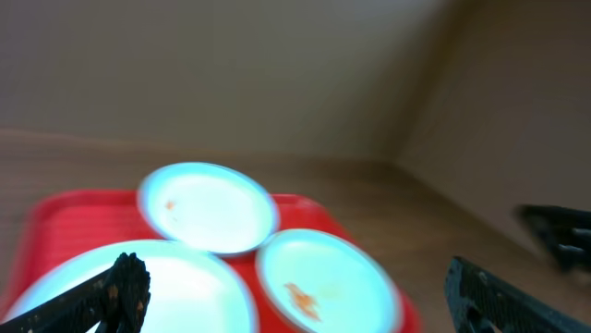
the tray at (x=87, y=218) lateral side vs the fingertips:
Left.
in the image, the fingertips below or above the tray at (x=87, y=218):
Below.
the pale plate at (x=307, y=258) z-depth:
429 mm.
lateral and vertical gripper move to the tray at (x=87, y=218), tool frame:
Left 246 mm, down 135 mm.
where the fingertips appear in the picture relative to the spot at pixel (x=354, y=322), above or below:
Above.
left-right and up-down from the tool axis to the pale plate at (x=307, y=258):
Right 15 mm, down 233 mm.
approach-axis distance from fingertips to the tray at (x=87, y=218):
215 mm.
